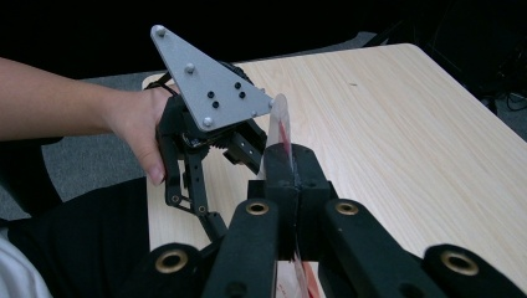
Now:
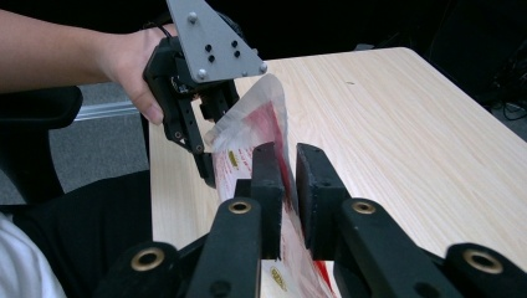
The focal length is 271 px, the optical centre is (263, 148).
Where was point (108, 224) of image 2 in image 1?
[106, 237]
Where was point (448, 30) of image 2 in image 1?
[453, 18]
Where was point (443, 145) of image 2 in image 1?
[447, 153]
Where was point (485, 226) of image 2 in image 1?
[489, 241]
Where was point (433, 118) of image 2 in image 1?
[437, 123]
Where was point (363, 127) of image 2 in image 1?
[366, 133]
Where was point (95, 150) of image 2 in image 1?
[92, 145]
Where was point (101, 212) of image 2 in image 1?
[98, 225]
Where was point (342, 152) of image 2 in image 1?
[344, 161]
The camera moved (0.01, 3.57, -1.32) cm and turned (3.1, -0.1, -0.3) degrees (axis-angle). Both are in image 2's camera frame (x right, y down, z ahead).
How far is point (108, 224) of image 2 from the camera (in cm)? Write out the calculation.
Same point in image 1: (106, 237)
Lens distortion: small
Without the rotation = (106, 237) rotated by (-3.1, 0.1, 0.3) degrees = (103, 253)
Shift in y = 253 − 224 = 29 px
Pixels from centre = 253 − 148 = 105 px
Depth = (focal length × move down − pixels from centre × move ahead) ÷ shift = (271 × 3.57 − 105 × (-1.32)) ÷ 29 = (967.47 − (-138.6)) ÷ 29 = 1106.07 ÷ 29 = 38.1 cm
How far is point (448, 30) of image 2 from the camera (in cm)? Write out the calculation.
Same point in image 1: (453, 18)
Lens distortion: small
Without the rotation = (453, 18) rotated by (-3.1, 0.1, 0.3) degrees = (450, 36)
Shift in y = 36 − 30 = 6 px, too small to triangulate
Estimated depth ≈ 130.7 cm
